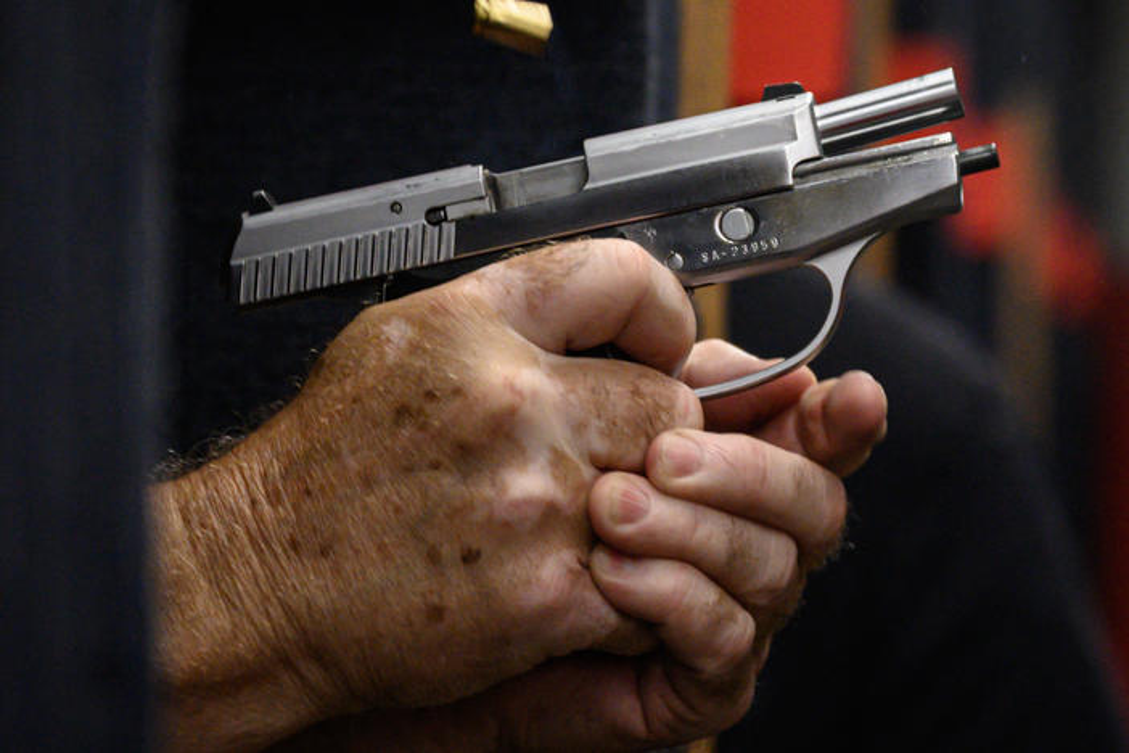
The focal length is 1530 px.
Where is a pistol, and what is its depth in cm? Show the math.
Location: (642, 198)
Opposite edges: (230, 263), (996, 160)
Size in pixels = √((996 − 230)² + (263 − 160)²) = 773 px
True size ≈ 18.9 cm
Depth = focal length × true size ÷ size in pixels = 1530 × 18.9 ÷ 773 = 37.4 cm
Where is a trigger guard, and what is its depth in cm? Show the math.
Location: (816, 345)
Opposite edges: (711, 399), (877, 235)
Size in pixels = √((877 − 711)² + (399 − 235)²) = 233 px
True size ≈ 5.7 cm
Depth = focal length × true size ÷ size in pixels = 1530 × 5.7 ÷ 233 = 37.4 cm
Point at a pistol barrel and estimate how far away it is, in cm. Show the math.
Location: (888, 111)
Opposite edges: (819, 132), (957, 92)
Size in pixels = √((957 − 819)² + (132 − 92)²) = 144 px
True size ≈ 3.4 cm
Depth = focal length × true size ÷ size in pixels = 1530 × 3.4 ÷ 144 = 36.1 cm
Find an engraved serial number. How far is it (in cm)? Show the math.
Location: (735, 251)
Opposite edges: (698, 258), (779, 242)
Size in pixels = √((779 − 698)² + (258 − 242)²) = 83 px
True size ≈ 2.0 cm
Depth = focal length × true size ÷ size in pixels = 1530 × 2.0 ÷ 83 = 36.9 cm
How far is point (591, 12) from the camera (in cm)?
43.1
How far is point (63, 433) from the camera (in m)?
0.196
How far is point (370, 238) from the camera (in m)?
0.386
